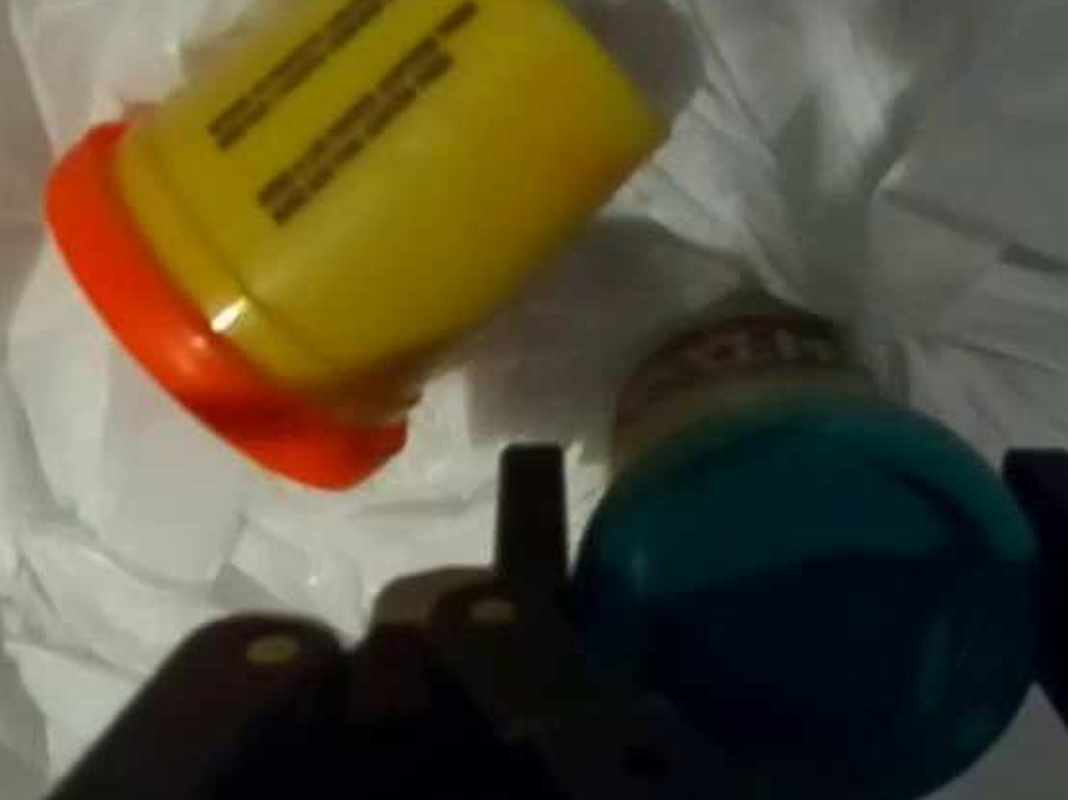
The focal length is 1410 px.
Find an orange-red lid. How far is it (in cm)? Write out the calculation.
Pixel: (315, 448)
Edges: (58, 163), (353, 483)
Size in pixels = √((353 − 58)² + (483 − 163)²) = 435 px
Real size ≈ 4.7 cm
Distance = focal length × real size / size in pixels = 1410 × 4.7 / 435 = 15.2 cm
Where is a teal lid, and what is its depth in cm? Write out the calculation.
Pixel: (802, 583)
Edges: (666, 442), (994, 740)
Size in pixels = √((994 − 666)² + (740 − 442)²) = 443 px
Real size ≈ 4.6 cm
Distance = focal length × real size / size in pixels = 1410 × 4.6 / 443 = 14.6 cm
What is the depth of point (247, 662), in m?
0.11
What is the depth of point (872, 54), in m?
0.17
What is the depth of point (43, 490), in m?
0.20
